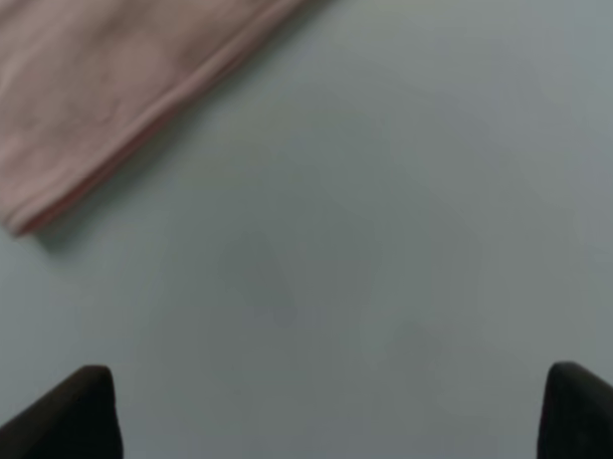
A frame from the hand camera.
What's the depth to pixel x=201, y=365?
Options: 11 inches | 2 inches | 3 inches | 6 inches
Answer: 11 inches
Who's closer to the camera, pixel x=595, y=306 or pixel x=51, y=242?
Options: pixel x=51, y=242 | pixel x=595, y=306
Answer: pixel x=595, y=306
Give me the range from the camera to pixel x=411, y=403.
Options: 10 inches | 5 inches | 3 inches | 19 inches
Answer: 10 inches
